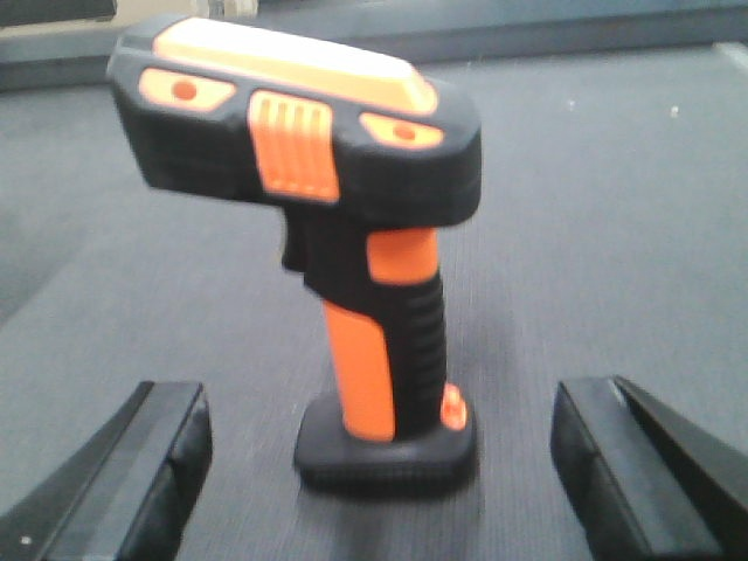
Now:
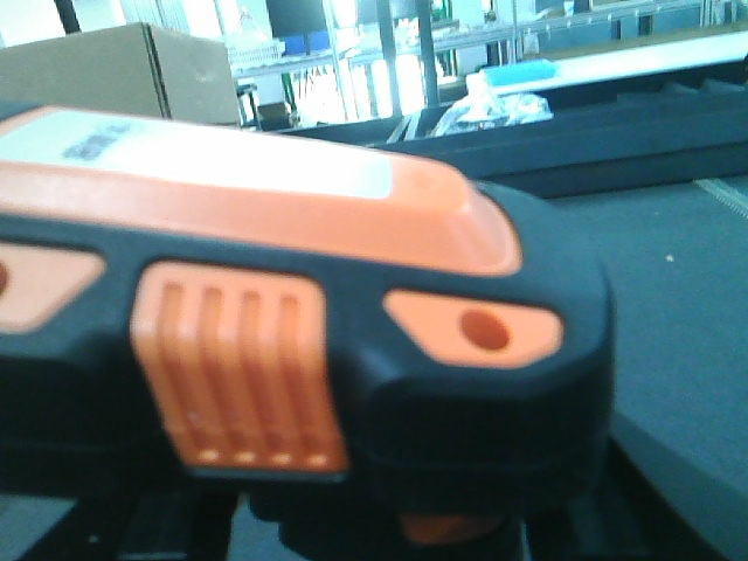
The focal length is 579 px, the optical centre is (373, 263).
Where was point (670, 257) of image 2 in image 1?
[675, 108]
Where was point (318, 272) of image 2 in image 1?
moved
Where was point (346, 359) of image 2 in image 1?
moved
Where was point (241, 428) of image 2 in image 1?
moved
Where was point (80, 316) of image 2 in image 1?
moved
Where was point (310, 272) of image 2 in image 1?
moved
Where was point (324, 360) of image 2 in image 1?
moved
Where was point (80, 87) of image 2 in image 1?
out of view
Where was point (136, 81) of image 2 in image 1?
out of view
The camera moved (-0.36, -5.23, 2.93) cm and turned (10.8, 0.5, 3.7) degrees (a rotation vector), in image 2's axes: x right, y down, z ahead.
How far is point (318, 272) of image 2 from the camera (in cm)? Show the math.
In image 1: it moved, so can't triangulate
Depth by eye ≈ 6.8 cm
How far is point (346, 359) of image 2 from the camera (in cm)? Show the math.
In image 1: it moved, so can't triangulate
Depth by eye ≈ 6.2 cm
